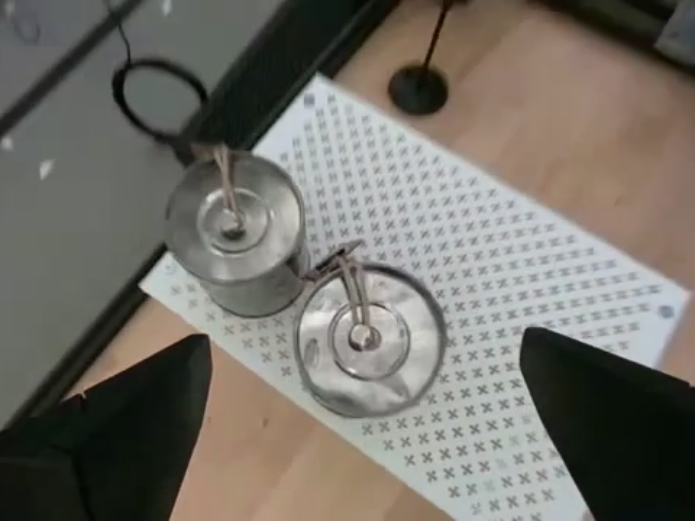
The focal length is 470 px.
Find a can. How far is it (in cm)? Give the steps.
Pixel: (236, 223)
Edges: (167, 232), (304, 232)
Size in the image = 304 - 167 = 137 px
Real size ≈ 7.2 cm
Depth = focal length × real size / size in the image = 470 × 7.2 / 137 = 24.7 cm
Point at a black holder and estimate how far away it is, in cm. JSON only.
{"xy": [417, 89], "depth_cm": 54.0}
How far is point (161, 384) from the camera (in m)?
0.081
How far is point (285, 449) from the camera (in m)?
0.426
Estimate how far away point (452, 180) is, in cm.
35.0
